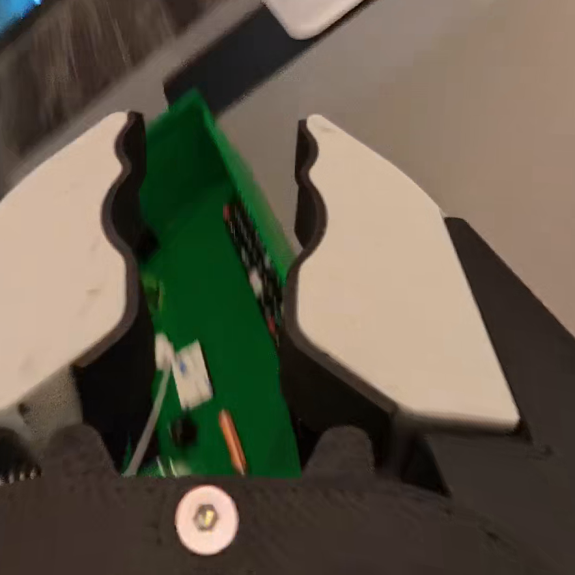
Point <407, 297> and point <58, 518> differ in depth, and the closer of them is point <58, 518>.
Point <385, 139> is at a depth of 43.6 centimeters.
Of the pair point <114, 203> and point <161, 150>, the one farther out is point <161, 150>.
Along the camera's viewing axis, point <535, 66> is 39.5 centimeters out.
